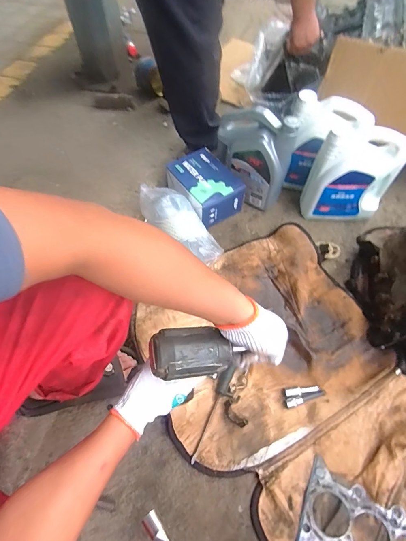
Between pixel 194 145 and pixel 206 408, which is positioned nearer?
pixel 206 408

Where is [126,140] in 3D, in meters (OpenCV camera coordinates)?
(-0.283, -0.482, 1.108)

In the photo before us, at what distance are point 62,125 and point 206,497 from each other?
127.7 cm

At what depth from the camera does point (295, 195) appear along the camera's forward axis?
1.035 meters

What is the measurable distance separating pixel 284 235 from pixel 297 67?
64.9 cm

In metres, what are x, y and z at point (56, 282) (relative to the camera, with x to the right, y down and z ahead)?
(-0.174, 0.014, 0.353)

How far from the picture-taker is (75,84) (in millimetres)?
1294

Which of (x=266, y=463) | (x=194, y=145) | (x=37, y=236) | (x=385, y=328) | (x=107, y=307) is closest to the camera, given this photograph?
(x=37, y=236)

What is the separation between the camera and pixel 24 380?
39.2 centimetres

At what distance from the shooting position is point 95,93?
4.112 feet

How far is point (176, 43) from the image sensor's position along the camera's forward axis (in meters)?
0.761

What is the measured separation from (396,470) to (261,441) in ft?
0.880

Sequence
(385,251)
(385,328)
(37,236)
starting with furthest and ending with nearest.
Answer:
1. (385,251)
2. (385,328)
3. (37,236)

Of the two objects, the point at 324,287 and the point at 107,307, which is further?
the point at 324,287

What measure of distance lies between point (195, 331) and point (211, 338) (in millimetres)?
25

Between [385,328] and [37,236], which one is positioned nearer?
[37,236]

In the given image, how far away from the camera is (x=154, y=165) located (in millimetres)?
1048

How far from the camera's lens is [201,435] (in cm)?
66.2

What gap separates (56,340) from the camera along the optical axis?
0.384m

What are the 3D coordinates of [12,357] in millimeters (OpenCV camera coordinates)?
(-232, 106, 362)

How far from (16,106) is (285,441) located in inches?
61.65

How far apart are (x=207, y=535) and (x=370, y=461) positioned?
36.3cm

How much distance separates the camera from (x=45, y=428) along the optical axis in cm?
67.0
